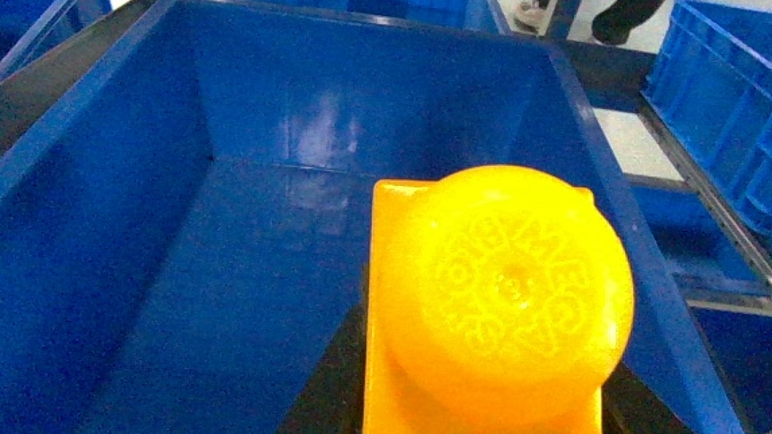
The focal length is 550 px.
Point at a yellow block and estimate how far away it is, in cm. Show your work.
Position in the image: (496, 314)
Opposite edges: (366, 337), (624, 349)
Apparent span = √((624 − 366)² + (349 − 337)²) = 258 px
Actual span ≈ 3.2 cm
Depth = focal length × actual span / apparent span = 550 × 3.2 / 258 = 6.8 cm
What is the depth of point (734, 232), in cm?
68.2
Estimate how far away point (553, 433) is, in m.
0.069
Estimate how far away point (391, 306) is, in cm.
6.7
